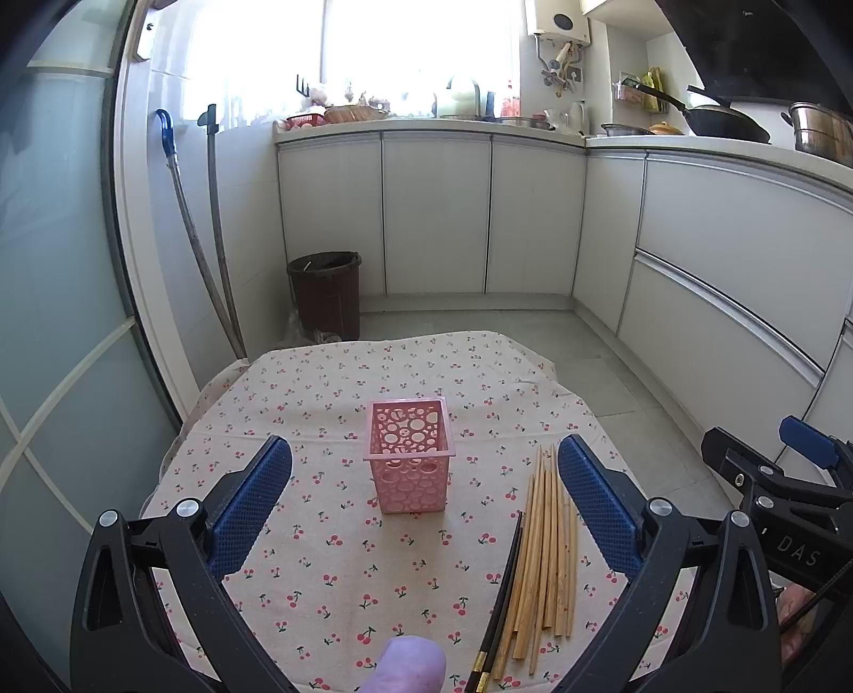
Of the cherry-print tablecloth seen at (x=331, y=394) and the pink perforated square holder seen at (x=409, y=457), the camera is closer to the pink perforated square holder.
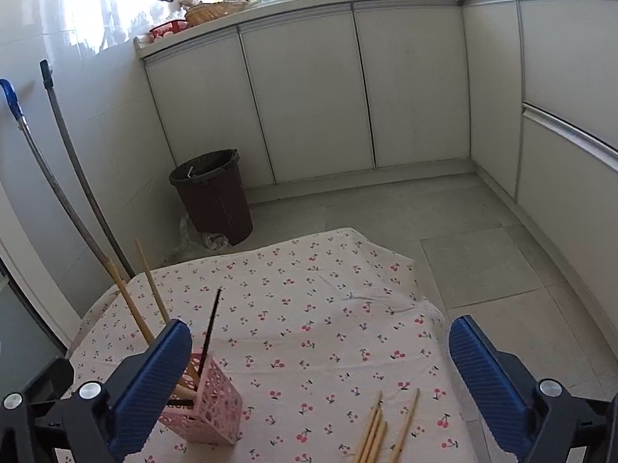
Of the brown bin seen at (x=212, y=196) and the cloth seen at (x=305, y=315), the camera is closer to the cloth.
